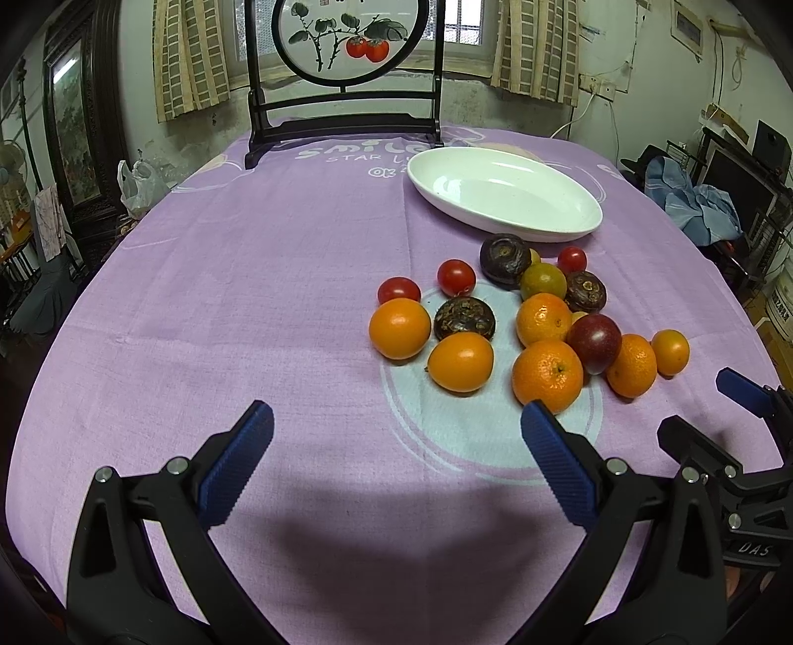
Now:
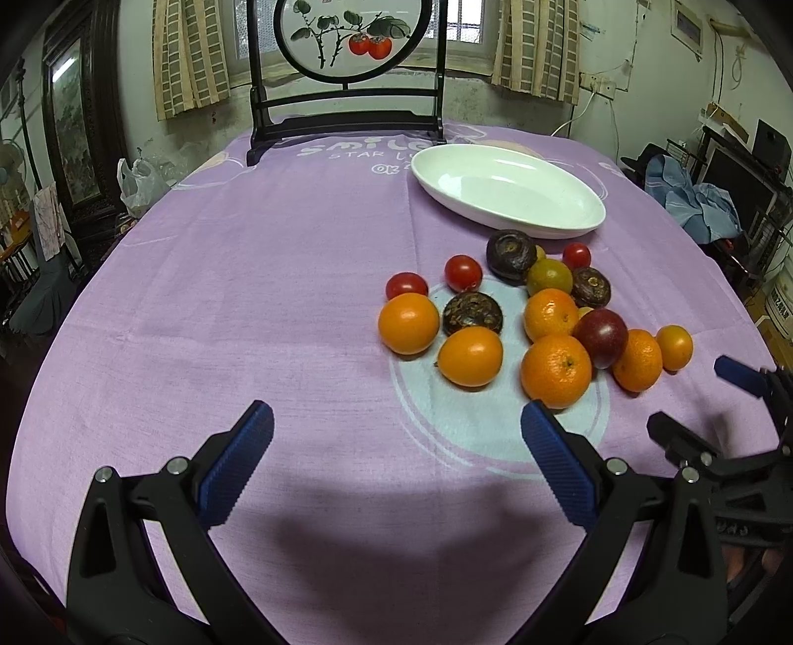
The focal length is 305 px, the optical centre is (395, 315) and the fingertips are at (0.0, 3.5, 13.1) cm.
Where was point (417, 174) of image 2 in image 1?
[412, 178]
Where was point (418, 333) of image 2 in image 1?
[408, 338]
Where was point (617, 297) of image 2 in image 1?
[614, 301]
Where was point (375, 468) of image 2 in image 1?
[364, 472]
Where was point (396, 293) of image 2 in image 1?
[388, 298]
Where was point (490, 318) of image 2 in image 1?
[482, 323]
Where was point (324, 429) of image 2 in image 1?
[316, 433]
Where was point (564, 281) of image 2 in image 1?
[558, 285]
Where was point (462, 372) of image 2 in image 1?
[452, 378]
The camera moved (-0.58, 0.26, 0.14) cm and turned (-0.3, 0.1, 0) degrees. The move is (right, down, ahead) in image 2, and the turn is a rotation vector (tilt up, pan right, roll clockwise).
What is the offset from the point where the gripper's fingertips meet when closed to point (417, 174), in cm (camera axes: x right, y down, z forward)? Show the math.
In image 1: (412, 178)
Lens distortion: small
With the camera's turn undone = (412, 178) rotated by (0.3, -0.1, 0) degrees = (412, 176)
Disparity in x = 412 - 417 = -5 px, too small to triangulate
Estimated depth: about 31.2 cm
Right of the camera: about 2.3 cm
Down from the camera: about -15.6 cm
From the fingertips = (right, down, depth) - fingertips = (2.3, -15.6, 31.2) - (0.0, 3.5, 13.1) = (2.3, -19.1, 18.1) cm
Between the fingers? no
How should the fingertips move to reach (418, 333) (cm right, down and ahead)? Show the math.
In image 1: (408, 338)
Lens distortion: too large to triangulate
Estimated depth: about 18.0 cm
Right of the camera = (x - centre x) * depth / focal length = (418 - 395) * 18.0 / 305 = 1.4 cm
Down from the camera = (y - centre y) * depth / focal length = (333 - 315) * 18.0 / 305 = 1.1 cm
From the fingertips = (right, down, depth) - fingertips = (1.4, 1.1, 18.0) - (0.0, 3.5, 13.1) = (1.4, -2.4, 4.9) cm
Between the fingers? no
